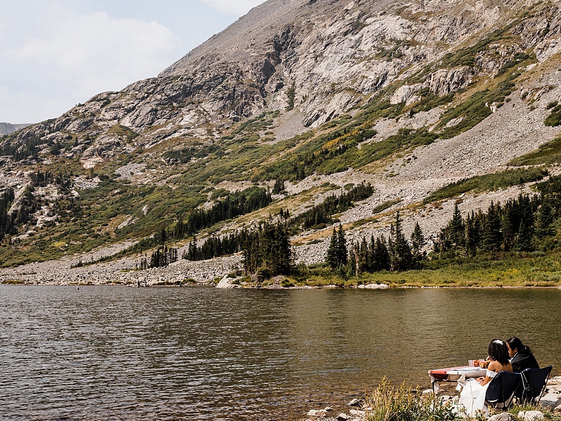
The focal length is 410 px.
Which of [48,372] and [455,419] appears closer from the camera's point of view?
[455,419]

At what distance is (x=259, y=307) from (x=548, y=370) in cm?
4121

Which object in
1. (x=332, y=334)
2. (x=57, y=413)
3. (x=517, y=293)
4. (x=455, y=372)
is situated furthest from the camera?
(x=517, y=293)

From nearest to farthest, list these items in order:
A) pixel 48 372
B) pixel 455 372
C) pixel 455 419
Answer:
pixel 455 419
pixel 455 372
pixel 48 372

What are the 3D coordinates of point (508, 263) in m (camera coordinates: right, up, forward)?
(39.78, -9.35, 67.71)

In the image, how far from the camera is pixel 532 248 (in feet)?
232

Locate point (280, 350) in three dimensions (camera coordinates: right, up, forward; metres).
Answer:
(0.09, -8.97, 26.14)

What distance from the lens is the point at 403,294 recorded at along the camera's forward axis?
186 feet

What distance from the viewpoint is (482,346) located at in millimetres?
23572

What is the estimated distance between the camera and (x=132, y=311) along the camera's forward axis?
51048 mm

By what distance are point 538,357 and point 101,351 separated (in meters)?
26.6

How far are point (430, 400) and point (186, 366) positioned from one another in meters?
15.4

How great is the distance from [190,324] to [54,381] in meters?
18.4

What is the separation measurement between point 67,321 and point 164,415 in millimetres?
32803

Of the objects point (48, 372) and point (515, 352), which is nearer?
point (515, 352)

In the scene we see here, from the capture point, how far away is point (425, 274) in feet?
238

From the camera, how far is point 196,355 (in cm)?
2603

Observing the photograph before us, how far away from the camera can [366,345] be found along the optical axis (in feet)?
85.8

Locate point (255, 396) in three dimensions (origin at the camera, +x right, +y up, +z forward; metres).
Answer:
(-0.99, -7.84, 17.20)

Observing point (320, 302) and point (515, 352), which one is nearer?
point (515, 352)

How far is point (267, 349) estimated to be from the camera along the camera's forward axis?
1051 inches

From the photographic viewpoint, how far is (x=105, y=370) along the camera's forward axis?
75.1ft

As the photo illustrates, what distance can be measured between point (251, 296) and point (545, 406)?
56655mm
